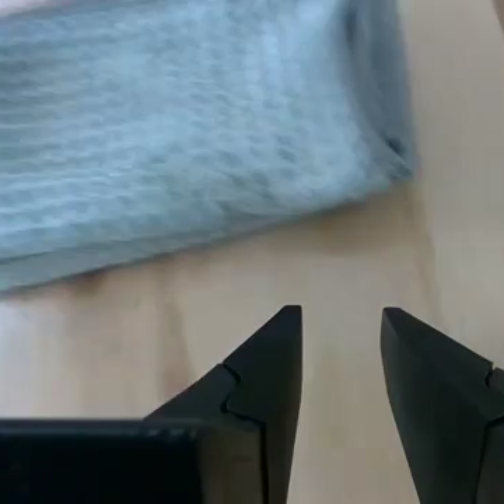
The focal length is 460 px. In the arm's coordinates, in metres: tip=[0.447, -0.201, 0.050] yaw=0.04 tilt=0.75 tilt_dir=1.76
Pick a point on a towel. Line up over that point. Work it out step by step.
Towel: pixel (144, 140)
Spot straight below the gripper: (351, 357)
Gap right in the image ≈ -0.061 m
Gap up in the image ≈ 0.066 m
Image right, in the arm's axes = (cos(yaw), sin(yaw)) = (cos(0.04), sin(0.04)) = (0.999, 0.040)
Image up, in the arm's axes = (-sin(yaw), cos(yaw)) = (-0.040, 0.999)
Move = gap right × image right + gap up × image up = -0.061 × (0.999, 0.040) + 0.066 × (-0.040, 0.999) = (-0.064, 0.063) m
Target = tip + move = (0.447, -0.201) + (-0.064, 0.063) = (0.383, -0.138) m
Length of the move = √((-0.064)² + 0.063²) = 0.090 m
Lined up before moving (within 0.02 m)? 0.090 ≥ 0.02, so no
